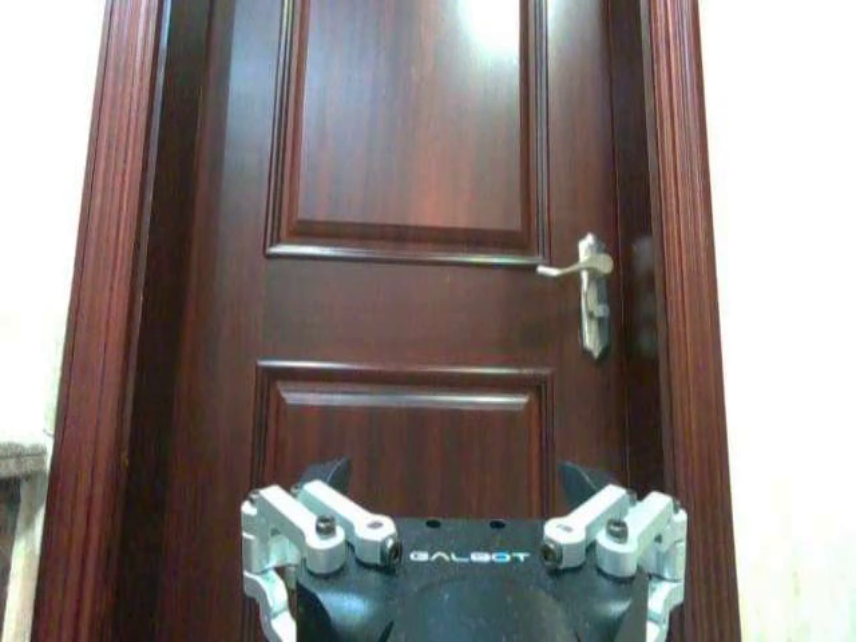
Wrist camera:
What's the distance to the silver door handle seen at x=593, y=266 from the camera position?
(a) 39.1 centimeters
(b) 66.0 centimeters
b
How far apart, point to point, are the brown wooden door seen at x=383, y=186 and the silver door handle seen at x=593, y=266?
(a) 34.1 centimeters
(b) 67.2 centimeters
a
